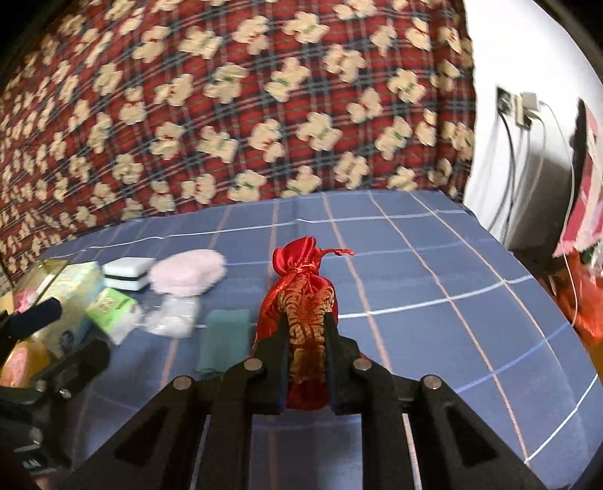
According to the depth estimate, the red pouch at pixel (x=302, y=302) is 4.6 inches from the camera.
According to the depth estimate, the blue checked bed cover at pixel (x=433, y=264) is 9.7 inches from the camera.
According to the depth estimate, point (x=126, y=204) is 15.2 inches from the camera.
